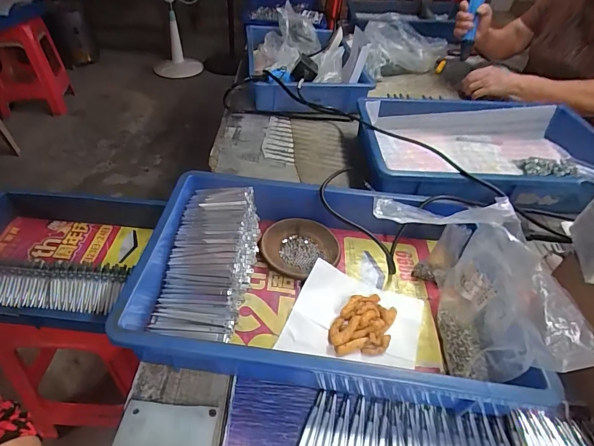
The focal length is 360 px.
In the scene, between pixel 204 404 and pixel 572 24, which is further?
pixel 572 24

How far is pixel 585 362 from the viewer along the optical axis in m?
0.340

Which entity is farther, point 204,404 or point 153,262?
point 153,262

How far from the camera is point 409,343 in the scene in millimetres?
447

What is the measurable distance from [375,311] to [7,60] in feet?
7.296

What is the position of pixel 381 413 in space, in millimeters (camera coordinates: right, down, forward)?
(86, 199, 392)

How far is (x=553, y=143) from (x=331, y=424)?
2.492 ft

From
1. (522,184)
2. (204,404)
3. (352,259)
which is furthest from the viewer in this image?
(522,184)

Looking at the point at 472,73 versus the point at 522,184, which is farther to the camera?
the point at 472,73

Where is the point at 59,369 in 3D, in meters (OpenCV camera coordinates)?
(-0.648, 0.399, 0.929)

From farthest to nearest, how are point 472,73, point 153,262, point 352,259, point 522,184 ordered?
1. point 472,73
2. point 522,184
3. point 352,259
4. point 153,262

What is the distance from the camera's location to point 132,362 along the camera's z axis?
2.117ft

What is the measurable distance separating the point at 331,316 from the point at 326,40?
2.813 ft

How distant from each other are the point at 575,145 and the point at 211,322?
0.842m

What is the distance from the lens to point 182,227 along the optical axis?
489 millimetres

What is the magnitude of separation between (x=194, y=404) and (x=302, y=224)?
28.7 centimetres

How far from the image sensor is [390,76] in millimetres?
1038

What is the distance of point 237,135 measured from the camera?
2.519 feet

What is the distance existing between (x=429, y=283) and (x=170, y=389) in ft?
1.179

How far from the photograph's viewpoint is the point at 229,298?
42.6 cm

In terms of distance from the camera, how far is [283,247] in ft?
1.759

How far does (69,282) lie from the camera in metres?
0.602

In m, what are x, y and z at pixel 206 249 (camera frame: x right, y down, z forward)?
(-0.117, 0.035, 0.459)
